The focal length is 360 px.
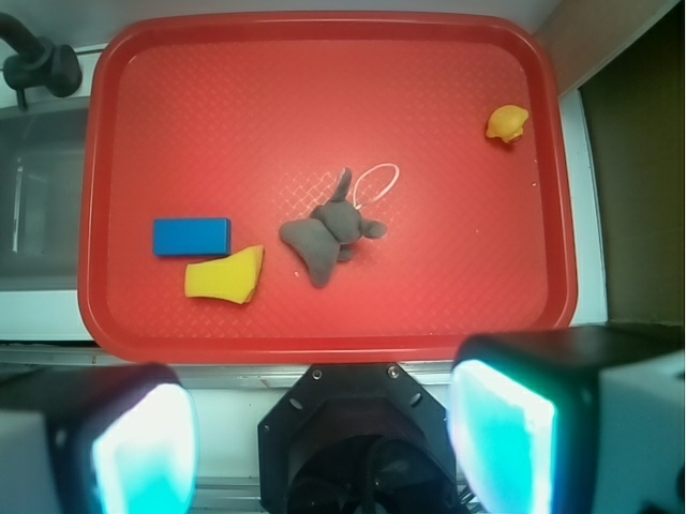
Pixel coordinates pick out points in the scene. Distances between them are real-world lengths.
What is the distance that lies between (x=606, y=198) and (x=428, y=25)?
0.726ft

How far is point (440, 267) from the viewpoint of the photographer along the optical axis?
290mm

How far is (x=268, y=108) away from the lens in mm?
302

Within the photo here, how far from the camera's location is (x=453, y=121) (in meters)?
0.30

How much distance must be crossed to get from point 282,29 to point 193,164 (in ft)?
0.47

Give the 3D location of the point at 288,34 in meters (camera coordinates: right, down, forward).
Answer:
(-0.033, -0.202, 0.305)

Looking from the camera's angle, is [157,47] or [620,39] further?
[157,47]

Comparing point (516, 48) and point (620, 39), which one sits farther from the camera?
point (516, 48)

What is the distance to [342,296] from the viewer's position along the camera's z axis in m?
0.29

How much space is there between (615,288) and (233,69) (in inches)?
15.19

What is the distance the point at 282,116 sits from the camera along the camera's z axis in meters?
0.30

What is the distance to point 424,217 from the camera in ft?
0.96

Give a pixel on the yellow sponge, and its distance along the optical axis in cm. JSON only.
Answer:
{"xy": [223, 274], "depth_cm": 26.0}

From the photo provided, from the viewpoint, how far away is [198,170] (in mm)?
296

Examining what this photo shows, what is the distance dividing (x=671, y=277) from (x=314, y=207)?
0.923 ft

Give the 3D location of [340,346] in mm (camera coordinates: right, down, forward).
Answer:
(11, 66, 276)

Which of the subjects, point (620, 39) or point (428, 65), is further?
point (428, 65)

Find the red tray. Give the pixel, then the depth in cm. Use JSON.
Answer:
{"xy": [323, 333], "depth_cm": 28.4}

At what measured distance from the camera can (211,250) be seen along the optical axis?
27.5cm

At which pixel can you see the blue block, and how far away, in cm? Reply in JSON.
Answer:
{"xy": [191, 237], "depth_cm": 27.6}
